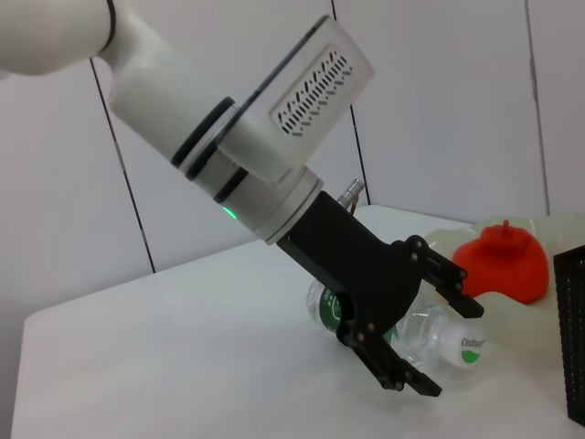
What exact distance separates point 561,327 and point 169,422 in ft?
1.009

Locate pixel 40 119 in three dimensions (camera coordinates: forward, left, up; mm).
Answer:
(805, 372, 146)

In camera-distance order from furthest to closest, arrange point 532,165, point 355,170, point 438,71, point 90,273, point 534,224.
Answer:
point 355,170 > point 90,273 > point 438,71 > point 532,165 > point 534,224

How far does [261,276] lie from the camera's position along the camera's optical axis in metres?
0.765

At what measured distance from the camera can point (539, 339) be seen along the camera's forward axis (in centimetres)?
45.9

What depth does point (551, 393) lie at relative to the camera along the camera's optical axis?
1.283ft

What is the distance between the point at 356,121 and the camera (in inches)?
38.82

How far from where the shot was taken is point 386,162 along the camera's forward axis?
0.939 metres

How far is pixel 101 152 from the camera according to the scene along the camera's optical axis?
0.843 metres

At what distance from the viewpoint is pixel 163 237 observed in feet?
2.956

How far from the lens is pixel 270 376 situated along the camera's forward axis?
0.496 m

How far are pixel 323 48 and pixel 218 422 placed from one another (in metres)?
0.300

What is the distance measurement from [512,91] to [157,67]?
0.476 meters

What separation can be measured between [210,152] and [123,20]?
0.306ft

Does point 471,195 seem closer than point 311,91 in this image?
No

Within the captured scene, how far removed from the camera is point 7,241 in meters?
0.819

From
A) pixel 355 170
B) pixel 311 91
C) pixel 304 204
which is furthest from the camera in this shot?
pixel 355 170

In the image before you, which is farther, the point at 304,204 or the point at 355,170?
the point at 355,170

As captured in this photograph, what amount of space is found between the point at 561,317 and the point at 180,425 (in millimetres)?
299

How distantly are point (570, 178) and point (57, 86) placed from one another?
69.2 cm

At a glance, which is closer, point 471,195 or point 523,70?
point 523,70

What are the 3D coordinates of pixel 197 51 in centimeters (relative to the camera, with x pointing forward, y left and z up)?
(86.8, 15.7, 26.4)

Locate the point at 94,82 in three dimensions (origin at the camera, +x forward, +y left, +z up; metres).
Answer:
(0.823, 0.301, 0.203)
